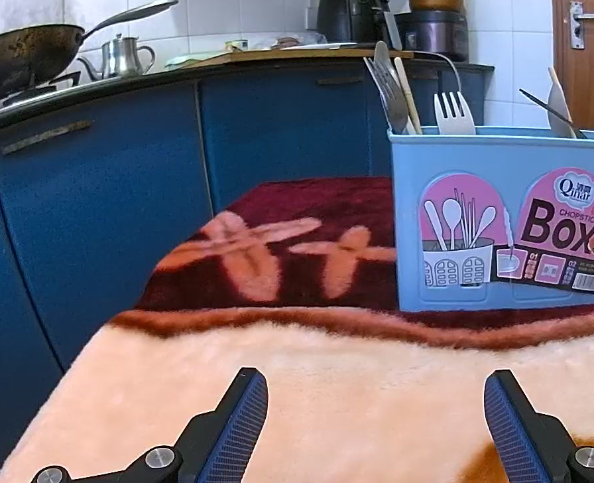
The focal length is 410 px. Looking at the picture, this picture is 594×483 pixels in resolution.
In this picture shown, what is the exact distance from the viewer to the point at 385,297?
0.895 feet

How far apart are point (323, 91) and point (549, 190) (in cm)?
76.3

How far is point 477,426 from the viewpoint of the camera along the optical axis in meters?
0.152

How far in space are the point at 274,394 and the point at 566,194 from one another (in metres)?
0.198

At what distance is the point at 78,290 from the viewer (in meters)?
0.615

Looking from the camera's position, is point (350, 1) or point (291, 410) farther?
point (350, 1)

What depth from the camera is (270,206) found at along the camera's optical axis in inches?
18.62

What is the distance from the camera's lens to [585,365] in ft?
0.544

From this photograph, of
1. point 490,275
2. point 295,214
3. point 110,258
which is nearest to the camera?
point 490,275

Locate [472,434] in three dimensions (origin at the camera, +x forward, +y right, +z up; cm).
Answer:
(14.8, 7.2, -8.2)

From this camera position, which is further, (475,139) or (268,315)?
(268,315)

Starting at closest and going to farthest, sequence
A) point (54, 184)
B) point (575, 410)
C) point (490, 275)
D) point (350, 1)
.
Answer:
point (575, 410)
point (490, 275)
point (54, 184)
point (350, 1)

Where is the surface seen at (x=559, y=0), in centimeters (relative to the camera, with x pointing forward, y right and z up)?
(104.9, 86.7, 88.9)

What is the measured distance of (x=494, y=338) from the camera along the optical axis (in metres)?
0.203

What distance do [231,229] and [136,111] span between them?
1.157 feet

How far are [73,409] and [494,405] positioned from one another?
216mm

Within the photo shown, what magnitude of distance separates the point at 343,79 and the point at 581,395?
0.900 meters

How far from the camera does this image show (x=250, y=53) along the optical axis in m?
0.698

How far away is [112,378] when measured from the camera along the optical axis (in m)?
0.219

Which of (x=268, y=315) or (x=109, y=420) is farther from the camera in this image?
(x=268, y=315)

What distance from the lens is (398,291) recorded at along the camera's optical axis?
0.274m

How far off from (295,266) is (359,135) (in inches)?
29.99

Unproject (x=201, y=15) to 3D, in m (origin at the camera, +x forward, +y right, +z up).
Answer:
(1.136, -0.331, 0.706)
